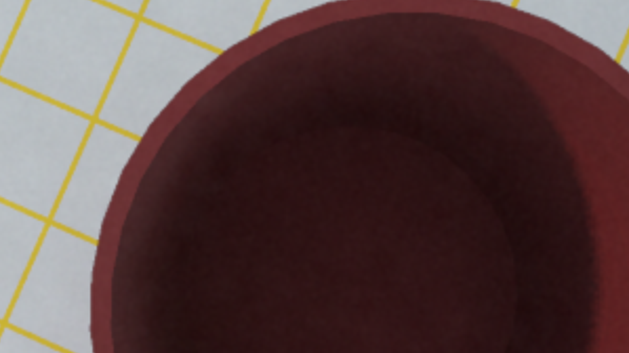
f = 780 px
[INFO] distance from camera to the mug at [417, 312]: 20 centimeters
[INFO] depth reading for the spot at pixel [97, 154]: 20 centimeters
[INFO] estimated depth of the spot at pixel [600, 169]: 13 centimeters
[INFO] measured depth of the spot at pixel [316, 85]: 15 centimeters
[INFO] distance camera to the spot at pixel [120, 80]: 20 centimeters
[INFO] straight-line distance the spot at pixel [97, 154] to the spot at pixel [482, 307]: 11 centimeters
